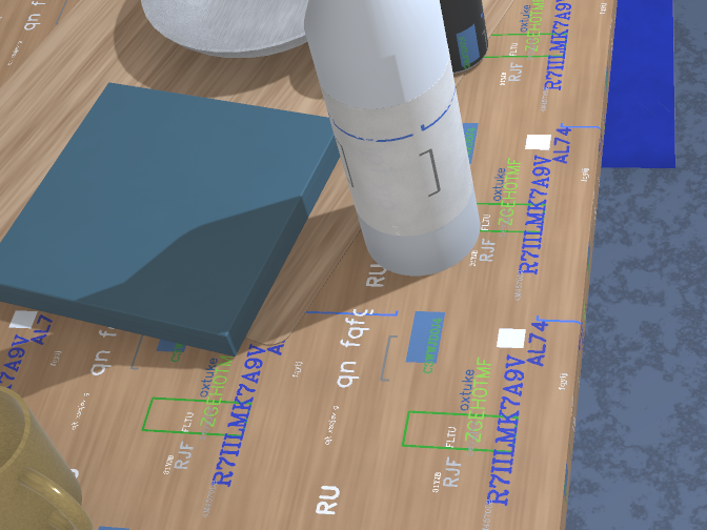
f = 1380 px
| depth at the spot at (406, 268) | 87.2 centimetres. |
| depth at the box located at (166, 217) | 91.6 centimetres. |
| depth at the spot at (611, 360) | 185.4 centimetres. |
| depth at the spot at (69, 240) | 92.0 centimetres. |
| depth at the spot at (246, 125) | 95.7 centimetres. |
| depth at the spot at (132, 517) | 80.3 centimetres. |
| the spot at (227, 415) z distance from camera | 83.6 centimetres. |
